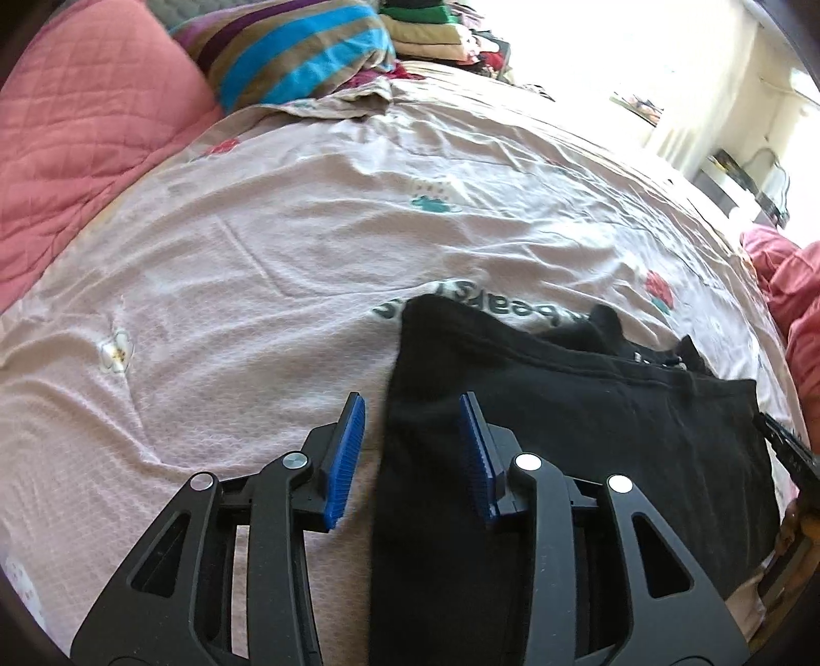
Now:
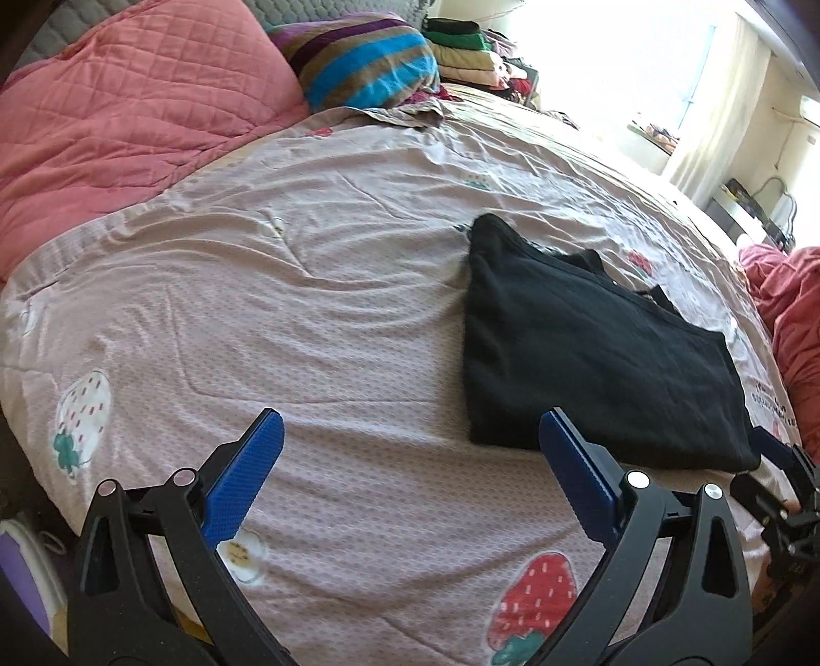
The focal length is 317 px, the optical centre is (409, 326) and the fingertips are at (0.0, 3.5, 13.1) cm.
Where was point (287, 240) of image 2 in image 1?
[129, 374]
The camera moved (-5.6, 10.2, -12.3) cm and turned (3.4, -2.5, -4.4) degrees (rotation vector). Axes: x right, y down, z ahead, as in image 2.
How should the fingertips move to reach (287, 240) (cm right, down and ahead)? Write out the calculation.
Match in image 1: (129, 374)
Lens distortion: too large to triangulate
Depth by eye ≈ 26.1 cm
Right of the camera ≈ -10.9 cm
Down from the camera ≈ -7.8 cm
Offset = (right, down, depth) - fingertips = (-10.9, -7.8, 26.1) - (0.0, 3.5, 13.1) = (-10.9, -11.3, 13.0) cm
Between the fingers? no
